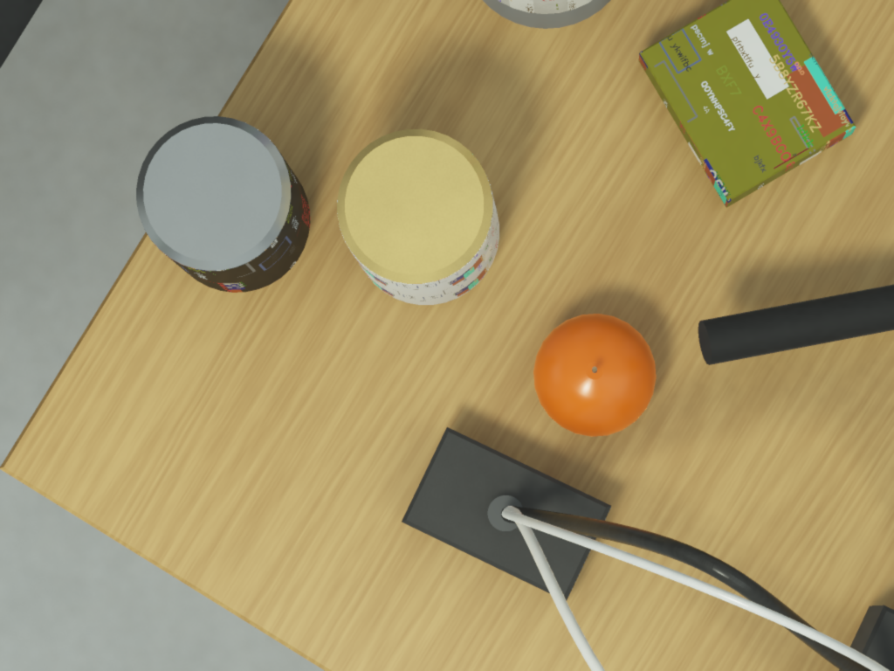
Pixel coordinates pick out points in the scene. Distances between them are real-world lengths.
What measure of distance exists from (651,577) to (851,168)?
229mm

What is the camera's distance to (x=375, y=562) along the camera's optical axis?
1.587 meters

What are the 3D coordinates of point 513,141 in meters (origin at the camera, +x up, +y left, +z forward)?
(0.098, -0.034, 1.602)

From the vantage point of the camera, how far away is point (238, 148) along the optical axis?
1.497 m

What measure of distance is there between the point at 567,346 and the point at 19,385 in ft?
3.460

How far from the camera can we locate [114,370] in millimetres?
1602

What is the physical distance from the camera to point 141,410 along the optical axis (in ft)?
5.247

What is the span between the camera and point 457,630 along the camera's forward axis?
1582 mm

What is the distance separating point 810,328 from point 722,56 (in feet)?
0.494

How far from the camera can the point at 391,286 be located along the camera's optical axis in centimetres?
152.4

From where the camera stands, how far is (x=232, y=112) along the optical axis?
1611 millimetres

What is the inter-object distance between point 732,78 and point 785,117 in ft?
0.107

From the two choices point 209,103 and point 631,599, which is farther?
point 209,103

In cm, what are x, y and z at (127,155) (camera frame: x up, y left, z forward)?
(14.4, 25.6, 252.8)

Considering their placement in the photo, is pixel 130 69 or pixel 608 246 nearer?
pixel 608 246

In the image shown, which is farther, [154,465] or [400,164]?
[154,465]

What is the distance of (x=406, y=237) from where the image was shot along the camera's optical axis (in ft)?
4.888

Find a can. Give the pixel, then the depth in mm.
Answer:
[223,204], 1495 mm
